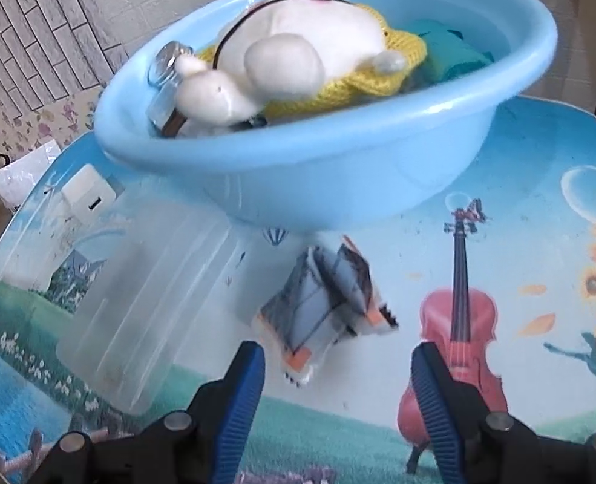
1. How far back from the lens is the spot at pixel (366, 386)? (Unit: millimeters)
approx. 146 millimeters
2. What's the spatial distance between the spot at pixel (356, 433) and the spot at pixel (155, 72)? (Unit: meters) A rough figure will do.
approx. 0.23 meters
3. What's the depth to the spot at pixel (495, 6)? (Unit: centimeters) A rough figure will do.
approx. 17 centimeters
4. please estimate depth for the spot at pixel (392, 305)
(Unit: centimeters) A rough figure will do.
approx. 17 centimeters
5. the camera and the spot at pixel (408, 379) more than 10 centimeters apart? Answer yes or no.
yes
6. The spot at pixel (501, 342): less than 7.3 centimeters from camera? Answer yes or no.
no
